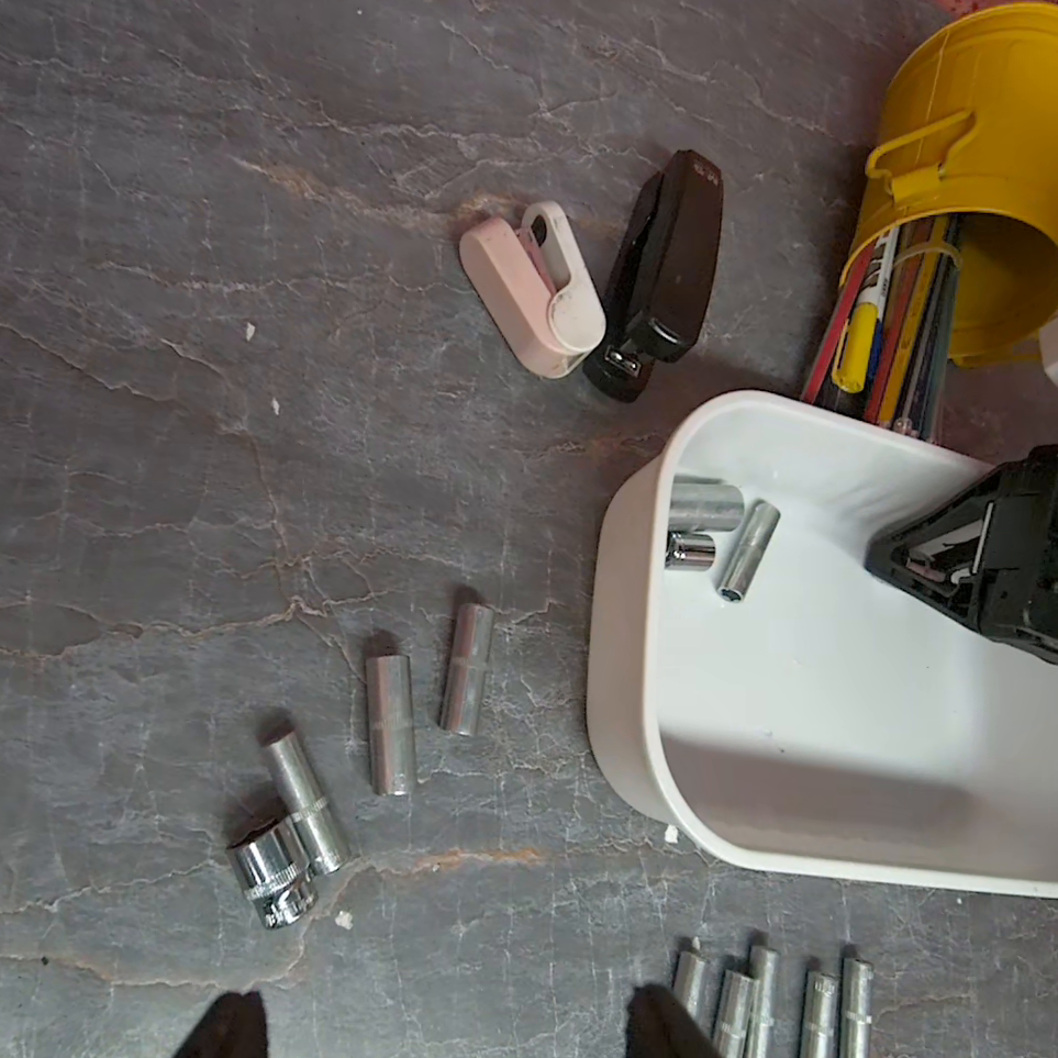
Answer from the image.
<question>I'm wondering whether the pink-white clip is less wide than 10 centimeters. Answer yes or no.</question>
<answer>yes</answer>
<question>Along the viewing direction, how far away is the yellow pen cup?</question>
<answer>32.0 centimeters</answer>
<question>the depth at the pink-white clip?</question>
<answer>30.5 centimeters</answer>
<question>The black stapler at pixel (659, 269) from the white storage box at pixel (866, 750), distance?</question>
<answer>23.1 centimeters</answer>
